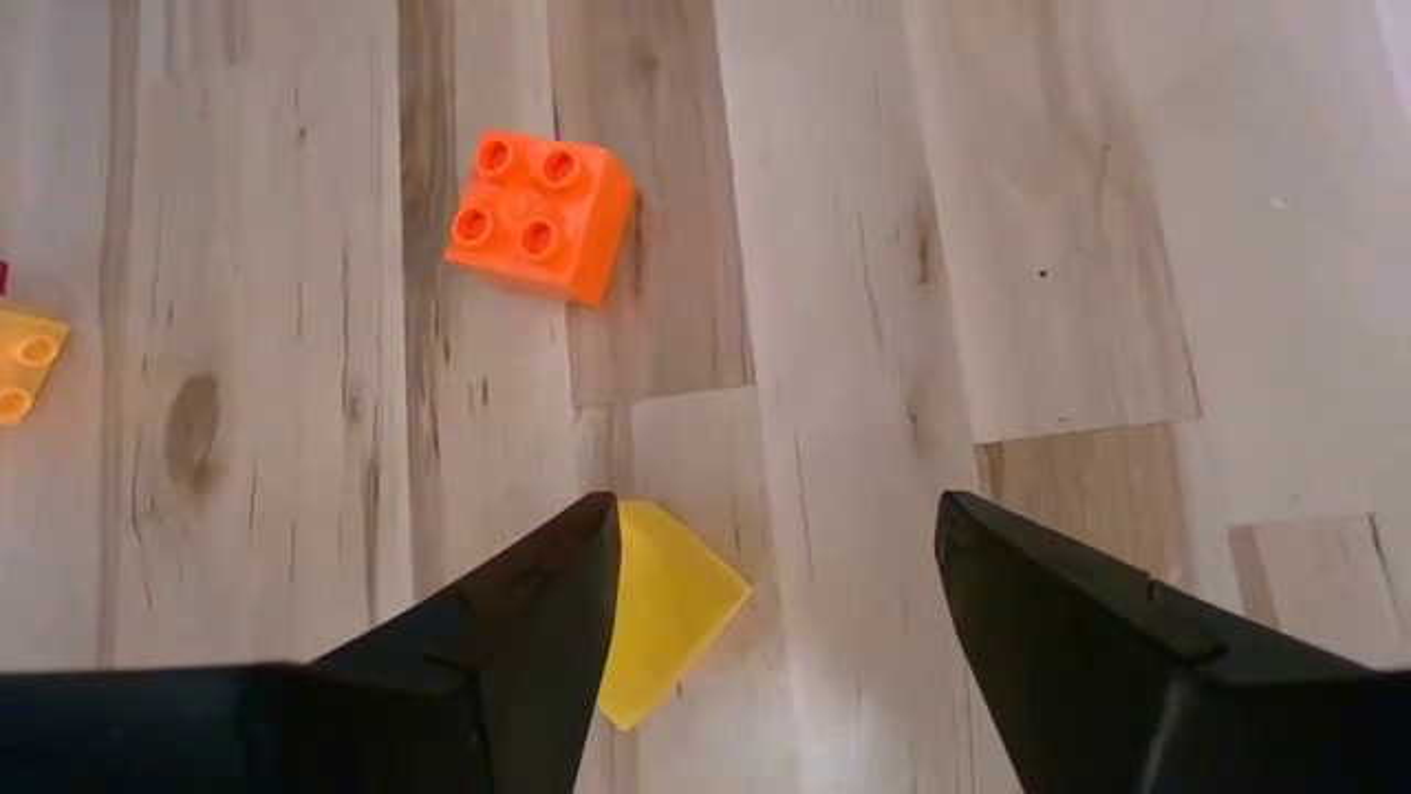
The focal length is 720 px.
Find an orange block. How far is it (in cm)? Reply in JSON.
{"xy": [541, 212], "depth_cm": 15.8}
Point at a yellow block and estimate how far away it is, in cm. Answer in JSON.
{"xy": [664, 629], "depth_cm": 12.8}
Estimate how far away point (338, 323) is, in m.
0.186
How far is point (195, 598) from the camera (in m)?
0.183
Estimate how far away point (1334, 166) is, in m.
0.141
